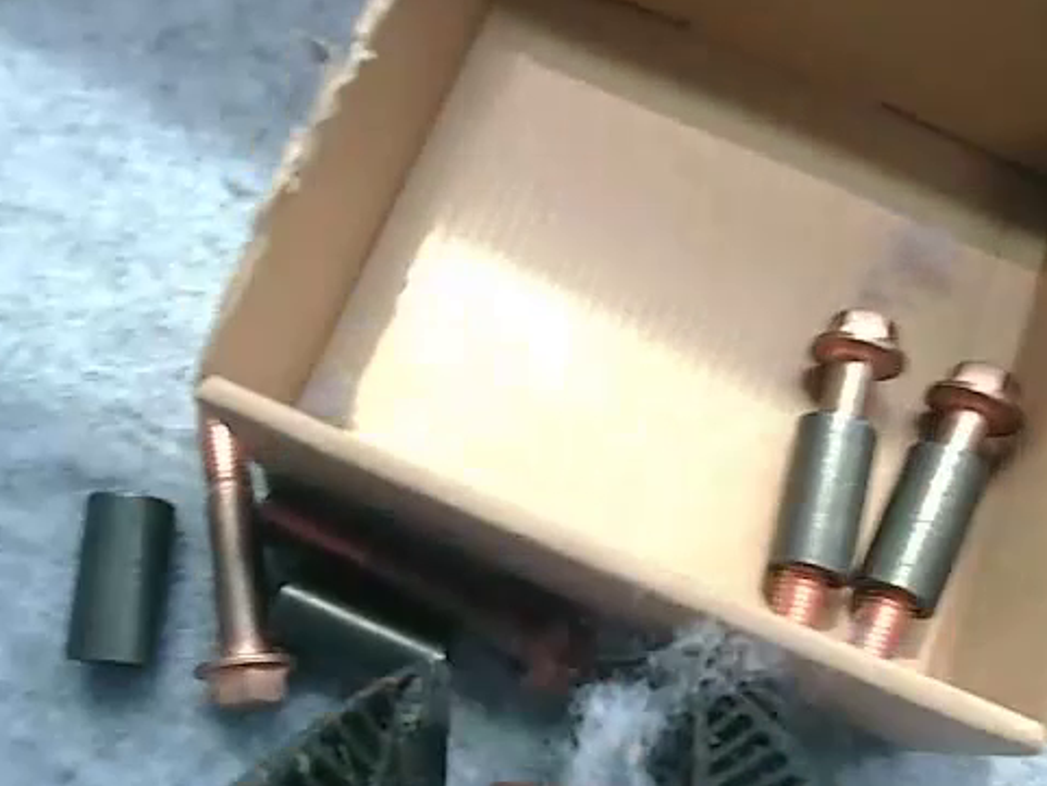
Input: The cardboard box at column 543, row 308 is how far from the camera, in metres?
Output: ~0.227 metres
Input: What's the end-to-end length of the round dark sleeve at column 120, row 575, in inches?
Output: ~1.3 inches
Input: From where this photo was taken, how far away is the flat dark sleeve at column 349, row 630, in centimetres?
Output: ~19.4 centimetres
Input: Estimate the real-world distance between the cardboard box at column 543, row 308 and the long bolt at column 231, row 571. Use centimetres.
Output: ~9.1 centimetres
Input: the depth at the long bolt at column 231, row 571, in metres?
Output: ~0.200 metres
